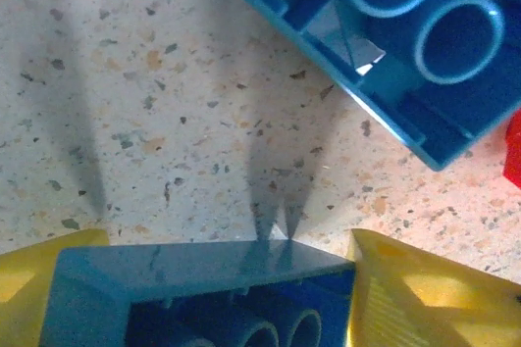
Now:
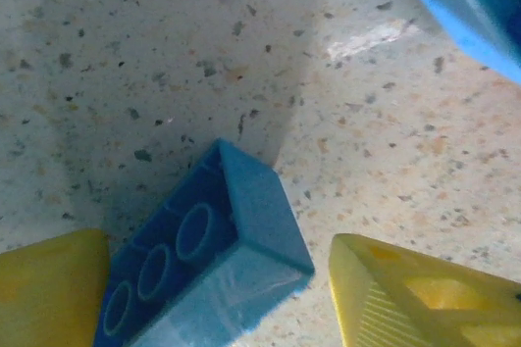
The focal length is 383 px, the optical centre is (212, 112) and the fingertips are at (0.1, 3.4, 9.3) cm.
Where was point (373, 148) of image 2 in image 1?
[309, 210]
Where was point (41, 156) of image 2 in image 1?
out of view
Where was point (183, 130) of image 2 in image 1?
[108, 199]
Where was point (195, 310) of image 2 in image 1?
out of view
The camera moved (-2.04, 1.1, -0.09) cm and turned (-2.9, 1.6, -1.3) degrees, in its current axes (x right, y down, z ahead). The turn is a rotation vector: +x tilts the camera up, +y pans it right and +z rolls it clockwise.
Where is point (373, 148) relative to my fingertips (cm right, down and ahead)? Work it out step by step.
In image 1: (309, 210)
Lens distortion: small
With the camera's turn undone = (309, 210) rotated by (2.9, -1.6, 1.3) degrees = (295, 191)
Shift in x = 295 - 373 = -78 px
Pixels from centre = 295 - 212 = 83 px
Depth = (focal length * move right - pixels from centre * move ahead) / shift = (383 * (-2.04) - 83 * (-0.09)) / (-78) = (-781.32 - (-7.47)) / (-78) = -773.85 / (-78) = 9.9 cm
Right of the camera = (x - centre x) * depth / focal length = (373 - 212) * 9.9 / 383 = 4.2 cm
Down from the camera = (y - centre y) * depth / focal length = (148 - 112) * 9.9 / 383 = 0.9 cm
From the fingertips = (right, down, depth) - fingertips = (4.2, 0.9, 9.9) - (0.1, 3.4, 9.3) = (4.1, -2.5, 0.6) cm
Would the fingertips close on that exact spot? no
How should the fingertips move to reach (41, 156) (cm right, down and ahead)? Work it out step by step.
In image 1: out of view, so can't triangulate
Estimated depth: about 9.0 cm
Right of the camera = (x - centre x) * depth / focal length = (41 - 212) * 9.0 / 383 = -4.0 cm
Down from the camera = (y - centre y) * depth / focal length = (156 - 112) * 9.0 / 383 = 1.0 cm
From the fingertips = (right, down, depth) - fingertips = (-4.0, 1.0, 9.0) - (0.1, 3.4, 9.3) = (-4.1, -2.4, -0.3) cm
Would the fingertips close on that exact spot? no
